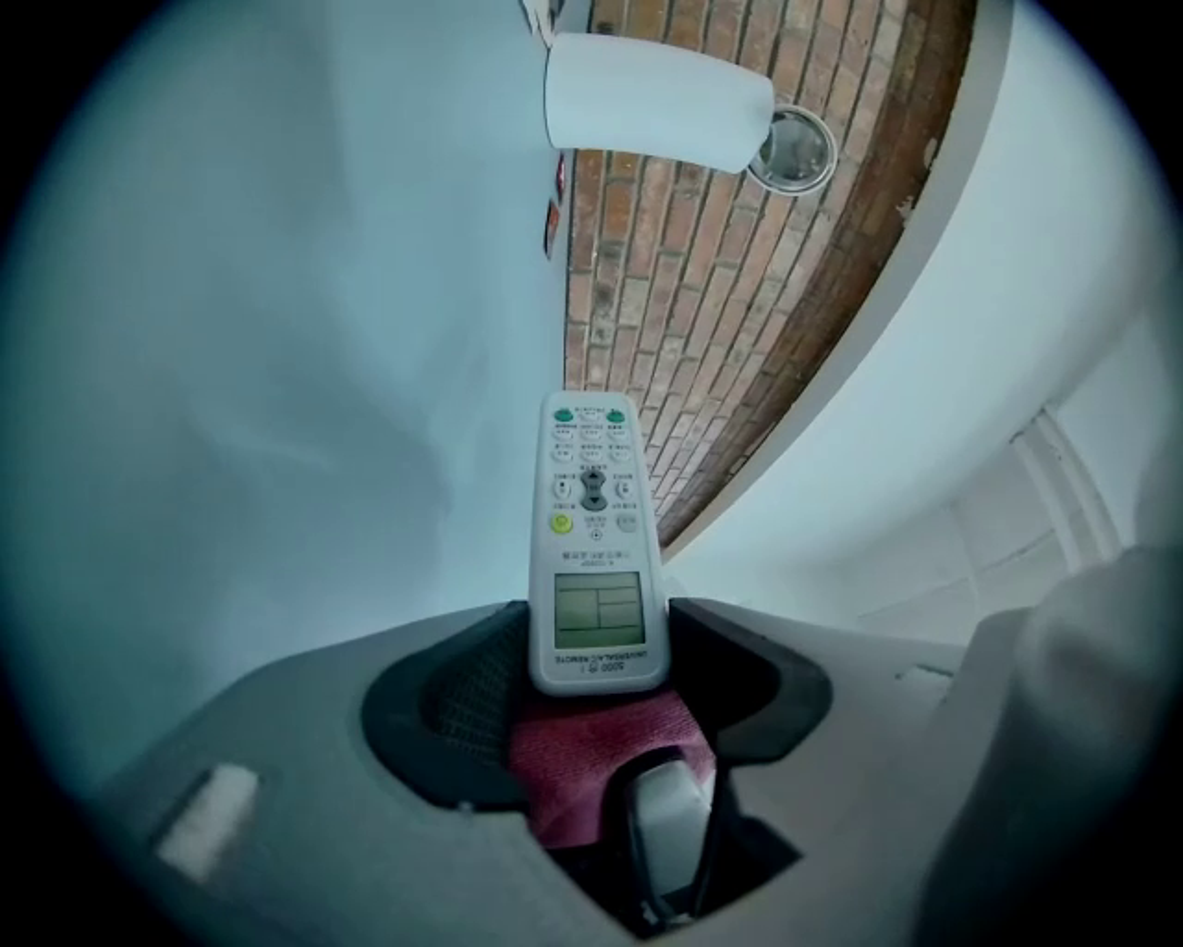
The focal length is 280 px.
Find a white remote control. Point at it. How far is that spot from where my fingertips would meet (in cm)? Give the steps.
Where the fingertips would meet: at (617, 595), depth ≈ 11.0 cm
White remote control: at (594, 535), depth ≈ 9.6 cm
Forward = object depth - fingertip depth = 9.6 - 11.0 = -1.4 cm
Right of the fingertips ≈ -0.9 cm
Down from the fingertips ≈ -2.9 cm
Distance = √(forward² + right² + down²) = √((-1.4)² + (-0.9)² + (-2.9)²) = 3.3 cm
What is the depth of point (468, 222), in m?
0.119
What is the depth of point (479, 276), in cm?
15.3
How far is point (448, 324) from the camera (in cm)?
13.2
